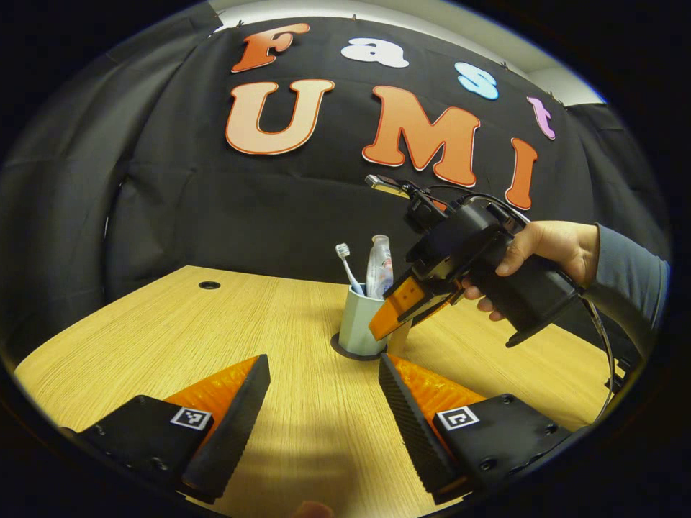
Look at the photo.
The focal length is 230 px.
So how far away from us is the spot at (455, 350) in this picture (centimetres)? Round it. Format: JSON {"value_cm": 37}
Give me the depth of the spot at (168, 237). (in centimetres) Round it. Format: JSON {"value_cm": 54}
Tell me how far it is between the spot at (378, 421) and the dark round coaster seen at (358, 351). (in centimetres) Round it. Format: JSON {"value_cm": 14}
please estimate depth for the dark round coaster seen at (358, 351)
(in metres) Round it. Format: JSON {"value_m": 0.32}
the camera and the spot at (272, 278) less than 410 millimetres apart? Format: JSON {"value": false}
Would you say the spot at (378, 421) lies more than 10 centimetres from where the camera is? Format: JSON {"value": true}
